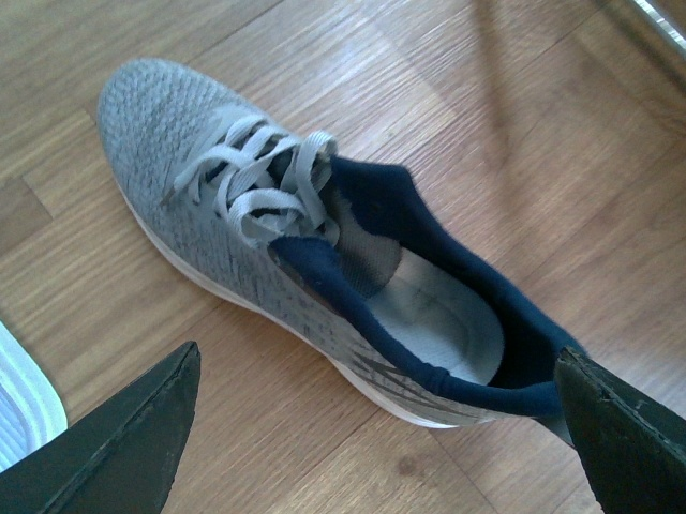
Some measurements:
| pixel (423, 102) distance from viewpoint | 28.5 cm |
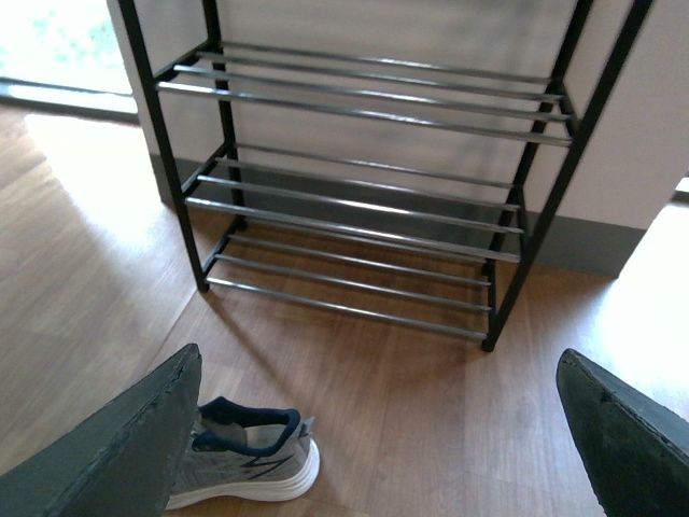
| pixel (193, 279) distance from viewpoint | 77.6 cm |
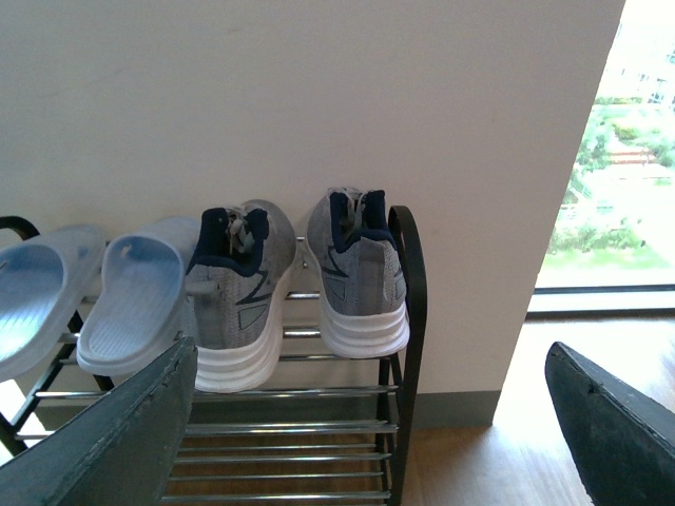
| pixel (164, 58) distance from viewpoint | 45.2 cm |
